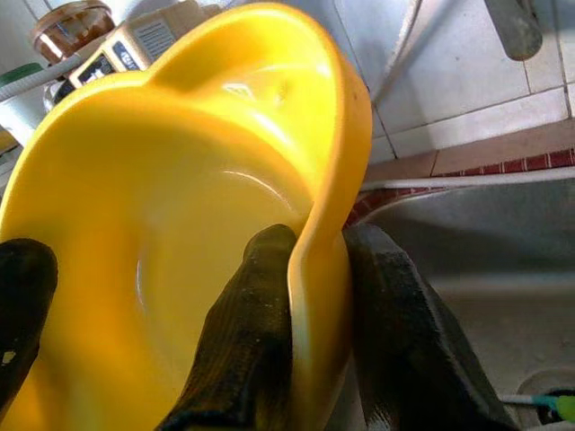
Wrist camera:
Estimate the distance between the camera and the point at (556, 189). In cm, please.

33.9cm

how far the bowl located at (180, 233) from the point at (556, 189)
In cm, please.

36.0cm

What is the depth value of the bowl located at (180, 233)? In cm, please.

13.8cm

Give the depth of the point at (389, 270) relative to the camera. In cm, please.

6.9cm

What is the depth value of the point at (15, 416)? In cm, please.

11.7cm

As seen in the photo, which lies farther from the camera: the point at (125, 281) or the point at (210, 30)?

the point at (125, 281)

